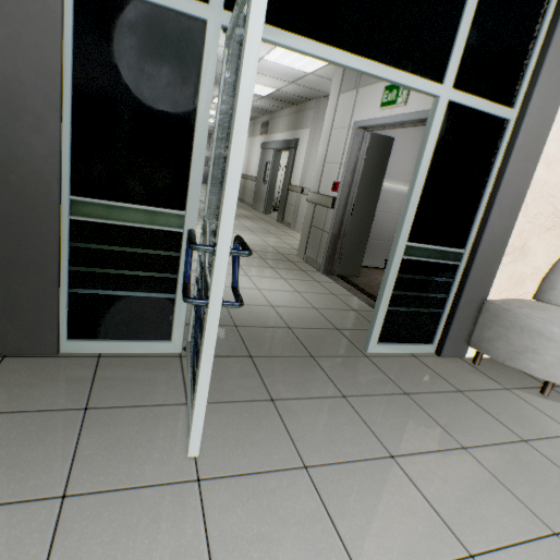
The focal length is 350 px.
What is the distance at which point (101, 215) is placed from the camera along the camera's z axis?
1.97 m

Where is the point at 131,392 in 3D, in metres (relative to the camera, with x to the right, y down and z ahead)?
(-0.83, 0.62, 1.90)

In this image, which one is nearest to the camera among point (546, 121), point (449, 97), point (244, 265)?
point (449, 97)

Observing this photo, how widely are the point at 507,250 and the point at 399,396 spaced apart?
1663 mm

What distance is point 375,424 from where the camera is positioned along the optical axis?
2.07m

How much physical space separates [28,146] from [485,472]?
2.89 m

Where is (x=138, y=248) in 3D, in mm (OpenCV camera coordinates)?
(-865, -190, 2095)

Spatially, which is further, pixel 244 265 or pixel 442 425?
pixel 244 265

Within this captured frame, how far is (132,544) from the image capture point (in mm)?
1175

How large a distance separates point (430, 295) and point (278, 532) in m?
2.28

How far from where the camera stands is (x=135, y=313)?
2226 mm

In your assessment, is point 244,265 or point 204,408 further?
point 244,265

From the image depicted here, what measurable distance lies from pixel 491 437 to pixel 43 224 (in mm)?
2884

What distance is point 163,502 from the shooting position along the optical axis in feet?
4.39

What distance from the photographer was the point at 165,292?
225cm

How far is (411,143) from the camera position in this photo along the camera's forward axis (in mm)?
6016

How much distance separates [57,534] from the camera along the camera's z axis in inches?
45.4

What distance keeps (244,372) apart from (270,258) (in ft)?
11.4

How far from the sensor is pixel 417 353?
3.17 m

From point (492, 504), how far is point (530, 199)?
2387 mm

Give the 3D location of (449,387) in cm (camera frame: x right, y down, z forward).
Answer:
(127, 81, 268)

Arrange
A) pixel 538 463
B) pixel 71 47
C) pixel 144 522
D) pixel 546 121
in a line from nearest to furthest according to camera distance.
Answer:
pixel 144 522 < pixel 71 47 < pixel 538 463 < pixel 546 121

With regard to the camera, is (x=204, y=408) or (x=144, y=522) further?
(x=204, y=408)
